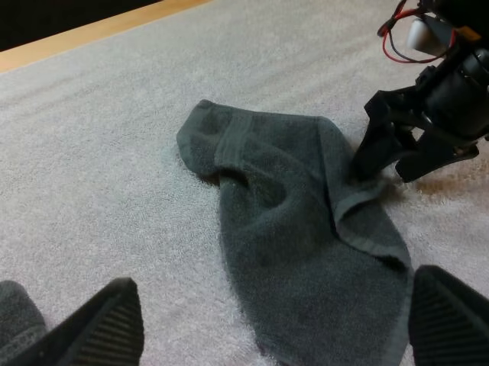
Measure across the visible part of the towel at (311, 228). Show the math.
Actual size ≈ 15.5 cm
Edges: (225, 262), (377, 202)
Size in pixels = √((377 - 225)² + (262 - 202)²) = 163 px
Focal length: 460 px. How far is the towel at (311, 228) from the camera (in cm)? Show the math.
Distance = focal length × actual size / size in pixels = 460 × 15.5 / 163 = 43.7 cm
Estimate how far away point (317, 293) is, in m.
0.386
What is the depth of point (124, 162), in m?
0.495
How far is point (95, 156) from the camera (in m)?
0.501
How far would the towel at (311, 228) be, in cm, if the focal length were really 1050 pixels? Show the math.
Distance = focal length × actual size / size in pixels = 1050 × 15.5 / 163 = 99.8 cm
